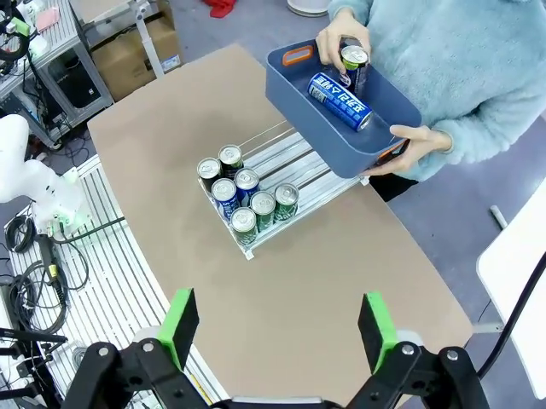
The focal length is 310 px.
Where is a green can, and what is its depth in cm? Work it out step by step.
Pixel: (287, 193)
Endpoints: (275, 202), (297, 202)
Apparent size = 297 - 275 = 22 px
True size: about 4.3 cm
Depth = focal length * true size / apparent size = 310 * 4.3 / 22 = 60.6 cm
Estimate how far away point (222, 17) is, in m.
2.275
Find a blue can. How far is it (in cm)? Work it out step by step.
Pixel: (224, 191)
Endpoints: (215, 200), (236, 197)
Apparent size = sqrt((236 - 215)^2 + (200 - 197)^2) = 21 px
True size: about 4.4 cm
Depth = focal length * true size / apparent size = 310 * 4.4 / 21 = 65.0 cm
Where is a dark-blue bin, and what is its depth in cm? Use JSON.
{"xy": [347, 151], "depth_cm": 47.9}
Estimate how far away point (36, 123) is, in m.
1.510
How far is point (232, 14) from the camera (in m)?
2.292
